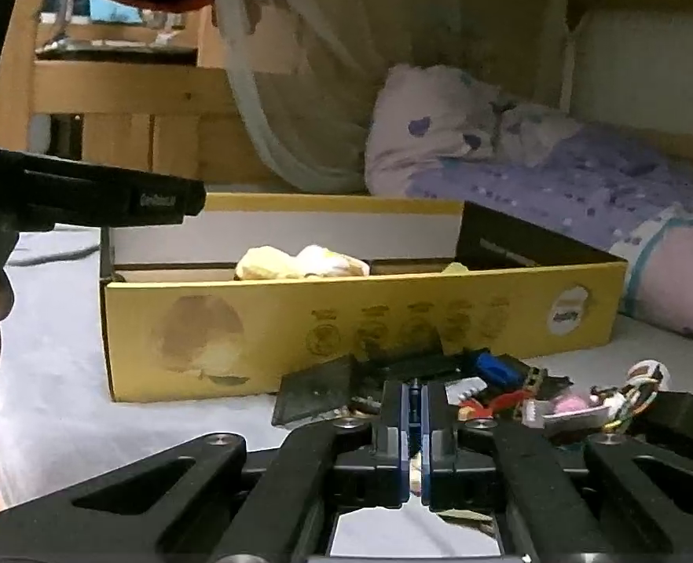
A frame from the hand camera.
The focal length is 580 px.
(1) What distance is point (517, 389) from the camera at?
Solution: 15.5 inches.
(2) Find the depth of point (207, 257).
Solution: 29.5 inches.
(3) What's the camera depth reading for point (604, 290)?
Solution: 23.0 inches.
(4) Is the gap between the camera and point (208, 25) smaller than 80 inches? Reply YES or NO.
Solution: YES.
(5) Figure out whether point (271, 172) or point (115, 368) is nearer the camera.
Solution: Point (115, 368).
